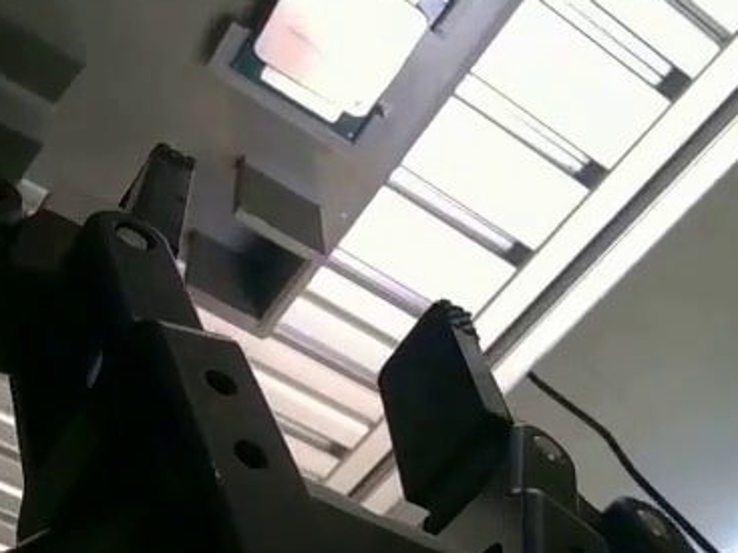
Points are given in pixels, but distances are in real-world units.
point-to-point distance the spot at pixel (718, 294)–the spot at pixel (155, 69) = 27.6 in
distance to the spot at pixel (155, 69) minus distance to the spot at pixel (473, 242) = -2.2 in
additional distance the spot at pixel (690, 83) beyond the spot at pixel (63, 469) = 7.8 in
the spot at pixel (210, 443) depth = 2.9 in
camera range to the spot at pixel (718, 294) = 32.2 in
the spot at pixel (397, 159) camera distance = 11.0 in
